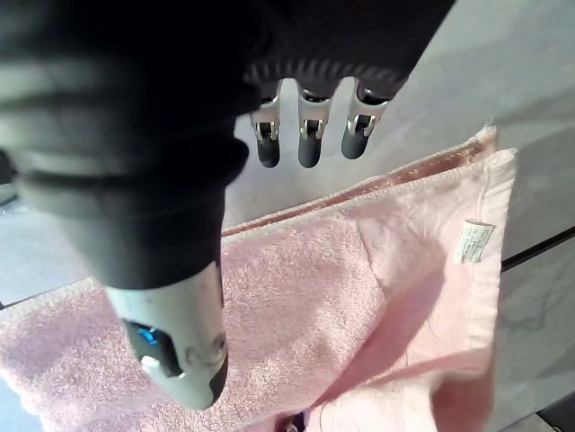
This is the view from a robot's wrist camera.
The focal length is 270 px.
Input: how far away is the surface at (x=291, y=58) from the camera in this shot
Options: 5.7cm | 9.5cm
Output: 5.7cm
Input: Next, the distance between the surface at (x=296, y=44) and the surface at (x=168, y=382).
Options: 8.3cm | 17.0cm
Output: 8.3cm
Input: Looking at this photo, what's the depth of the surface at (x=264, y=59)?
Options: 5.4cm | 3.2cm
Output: 5.4cm
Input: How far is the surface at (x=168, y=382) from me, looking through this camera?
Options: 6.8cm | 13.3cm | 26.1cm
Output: 6.8cm
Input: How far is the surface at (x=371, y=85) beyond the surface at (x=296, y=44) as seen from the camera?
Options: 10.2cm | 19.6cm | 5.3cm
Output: 5.3cm
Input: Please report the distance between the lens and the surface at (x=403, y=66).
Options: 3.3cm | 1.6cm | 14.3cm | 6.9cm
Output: 6.9cm
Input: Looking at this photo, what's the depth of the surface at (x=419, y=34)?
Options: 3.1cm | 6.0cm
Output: 6.0cm
